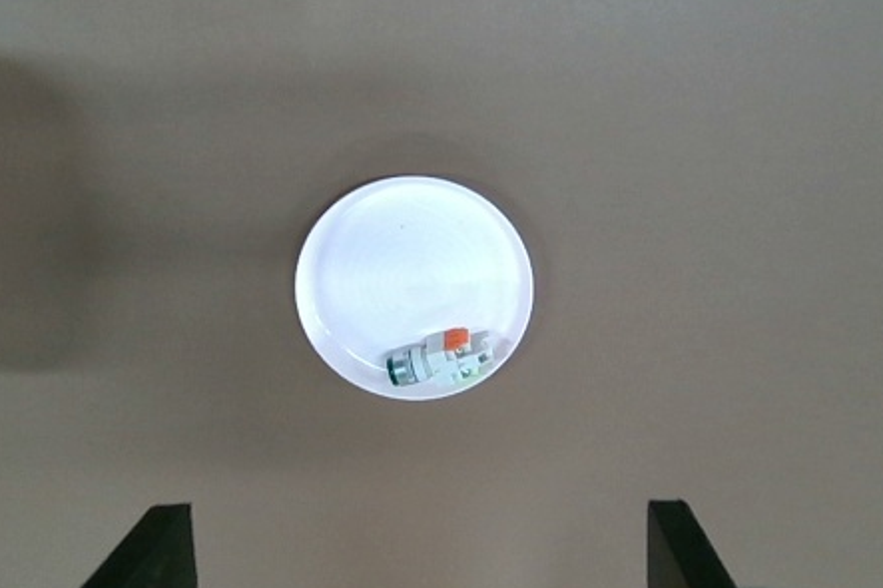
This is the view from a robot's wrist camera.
forward reach from fingertips to the pink plate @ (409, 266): 44.7 centimeters
the pink plate offset from gripper (L/R): 3.3 centimeters to the left
